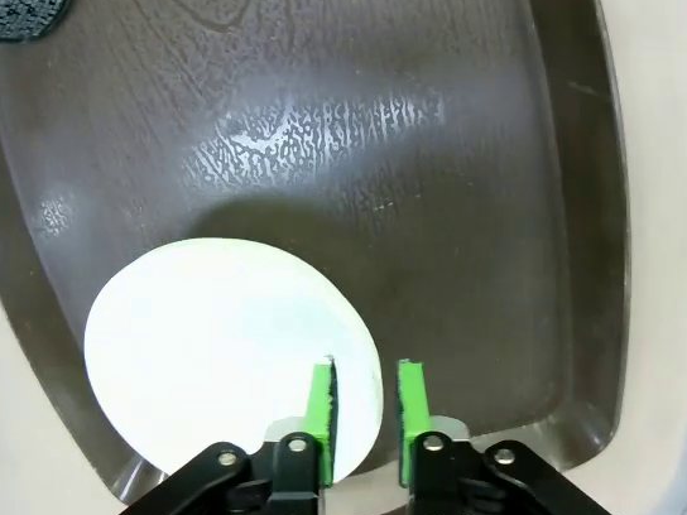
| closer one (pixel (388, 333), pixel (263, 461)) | pixel (263, 461) |
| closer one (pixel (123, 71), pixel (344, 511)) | pixel (123, 71) |
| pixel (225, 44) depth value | 161 millimetres |
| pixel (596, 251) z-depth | 169 millimetres |
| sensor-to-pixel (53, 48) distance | 163 millimetres |
